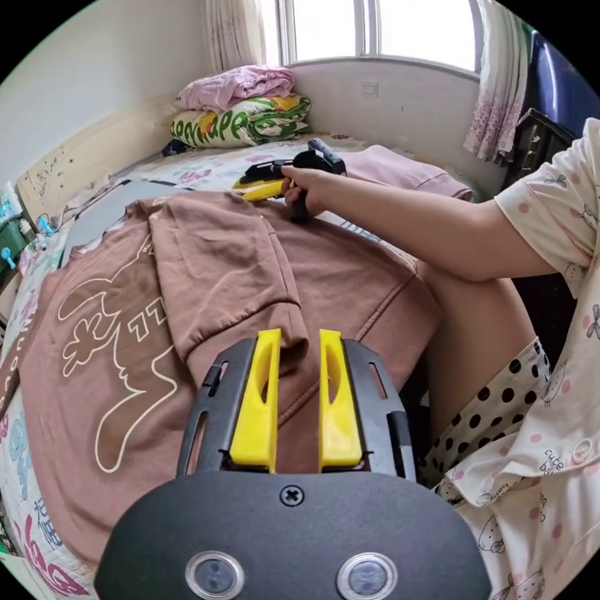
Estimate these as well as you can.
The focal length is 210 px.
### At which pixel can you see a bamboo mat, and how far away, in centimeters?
not in this picture

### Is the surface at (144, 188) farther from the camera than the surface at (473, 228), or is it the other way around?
surface at (144, 188)

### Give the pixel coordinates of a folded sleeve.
(234, 274)

